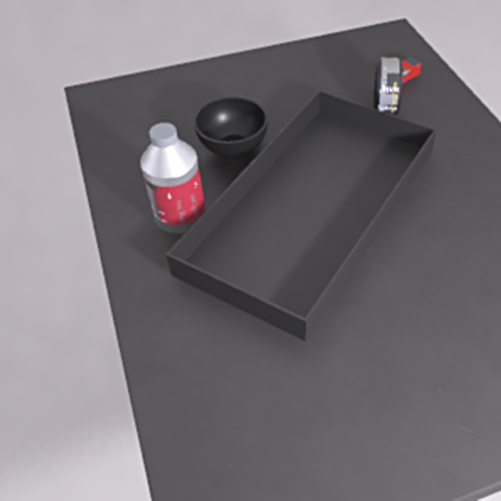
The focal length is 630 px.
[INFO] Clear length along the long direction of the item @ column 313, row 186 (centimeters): 36.5 cm
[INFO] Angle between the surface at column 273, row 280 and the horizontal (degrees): 0 degrees
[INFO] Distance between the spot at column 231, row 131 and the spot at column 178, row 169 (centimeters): 21.3 cm
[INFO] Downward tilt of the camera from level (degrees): 49 degrees
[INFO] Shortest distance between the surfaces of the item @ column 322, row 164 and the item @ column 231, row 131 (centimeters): 1.6 cm
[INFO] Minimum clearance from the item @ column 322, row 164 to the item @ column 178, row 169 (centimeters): 1.9 cm
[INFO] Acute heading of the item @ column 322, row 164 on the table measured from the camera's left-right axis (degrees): 57 degrees
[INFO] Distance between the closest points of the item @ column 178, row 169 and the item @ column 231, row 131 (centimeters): 6.4 cm
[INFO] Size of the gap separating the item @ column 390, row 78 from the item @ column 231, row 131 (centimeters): 16.2 cm
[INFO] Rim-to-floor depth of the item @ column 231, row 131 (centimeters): 4.6 cm
